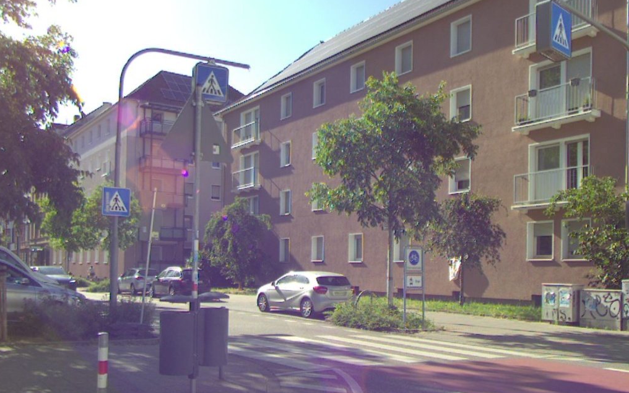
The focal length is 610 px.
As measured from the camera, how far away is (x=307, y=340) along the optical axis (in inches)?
455

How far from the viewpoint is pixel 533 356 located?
10.7 metres

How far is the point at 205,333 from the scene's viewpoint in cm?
630

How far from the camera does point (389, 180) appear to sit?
696 inches

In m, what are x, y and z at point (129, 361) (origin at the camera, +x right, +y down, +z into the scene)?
(-2.63, 2.25, 8.32)

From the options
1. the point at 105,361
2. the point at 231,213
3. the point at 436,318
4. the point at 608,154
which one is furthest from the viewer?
the point at 231,213

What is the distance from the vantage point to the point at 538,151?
24.1 m

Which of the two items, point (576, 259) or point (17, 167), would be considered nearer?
point (17, 167)

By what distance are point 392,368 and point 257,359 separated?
2087 millimetres

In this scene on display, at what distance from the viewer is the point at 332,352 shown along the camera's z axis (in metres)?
9.93

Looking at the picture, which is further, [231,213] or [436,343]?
[231,213]

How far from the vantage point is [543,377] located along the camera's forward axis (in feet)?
27.3

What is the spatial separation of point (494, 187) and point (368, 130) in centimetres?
945

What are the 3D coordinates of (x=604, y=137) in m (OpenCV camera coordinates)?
(9.53, -1.82, 21.22)

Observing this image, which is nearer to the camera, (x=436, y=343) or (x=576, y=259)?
(x=436, y=343)

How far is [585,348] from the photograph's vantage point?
12.3 meters

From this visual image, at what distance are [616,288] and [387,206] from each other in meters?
6.73

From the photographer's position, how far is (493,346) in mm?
12111

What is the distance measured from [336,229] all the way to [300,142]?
6.05 metres

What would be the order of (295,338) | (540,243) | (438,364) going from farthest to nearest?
(540,243) → (295,338) → (438,364)

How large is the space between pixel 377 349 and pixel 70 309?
600 centimetres

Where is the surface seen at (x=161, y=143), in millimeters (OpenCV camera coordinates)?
(-1606, -531, 6336)

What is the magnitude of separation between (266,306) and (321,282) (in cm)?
324
